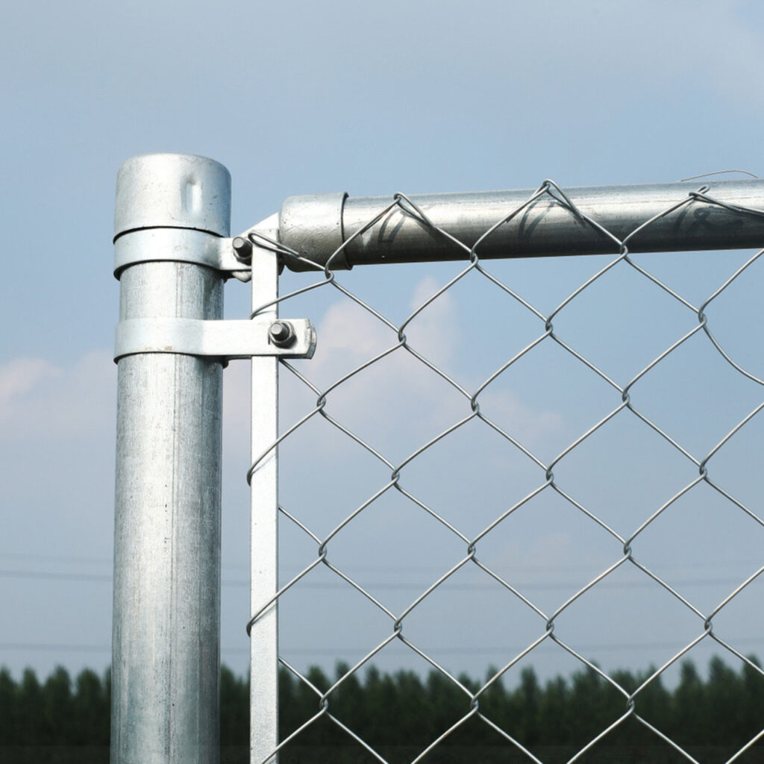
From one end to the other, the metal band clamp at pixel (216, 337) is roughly 11.2 cm.
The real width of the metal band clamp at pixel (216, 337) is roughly 2.0 cm.
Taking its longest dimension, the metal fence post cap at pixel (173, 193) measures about 6.5 cm.
